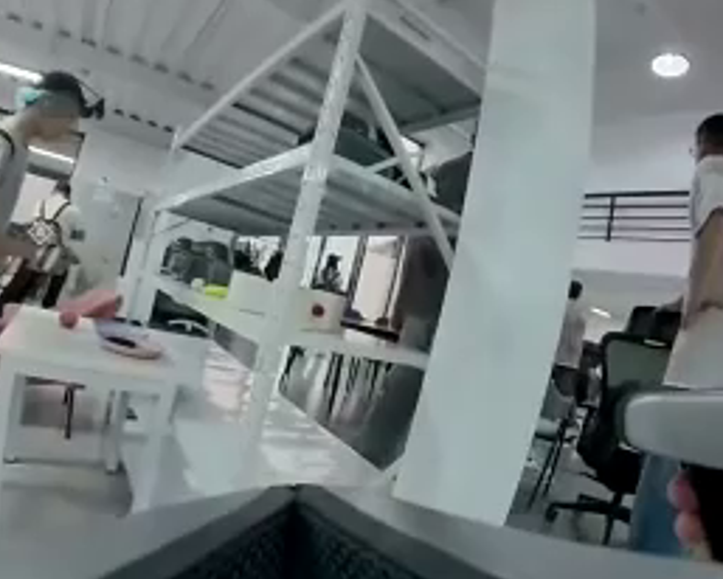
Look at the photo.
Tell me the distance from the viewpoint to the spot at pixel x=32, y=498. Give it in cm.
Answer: 132.8 centimetres.
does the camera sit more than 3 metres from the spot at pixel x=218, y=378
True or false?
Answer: False.
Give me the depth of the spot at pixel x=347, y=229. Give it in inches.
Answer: 70.3 inches.
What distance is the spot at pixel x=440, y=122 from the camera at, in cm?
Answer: 149.0 centimetres.
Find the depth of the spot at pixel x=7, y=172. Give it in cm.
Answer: 102.7 centimetres.
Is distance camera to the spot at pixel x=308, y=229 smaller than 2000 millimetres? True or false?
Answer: True.
